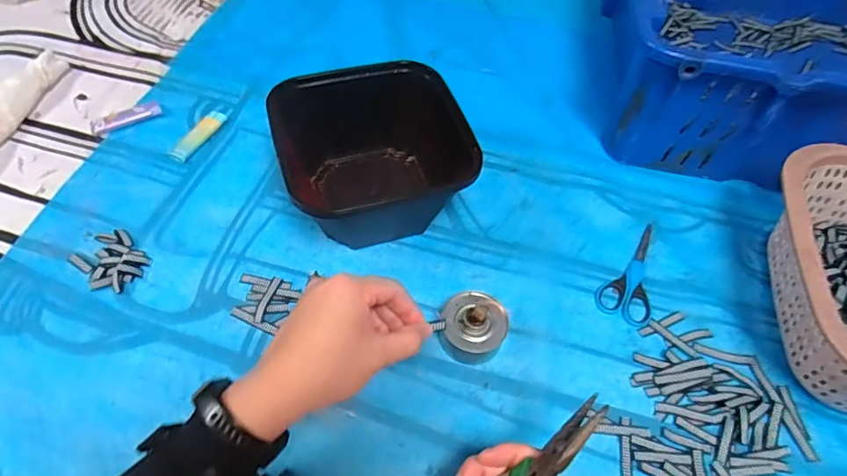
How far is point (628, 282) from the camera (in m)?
0.540
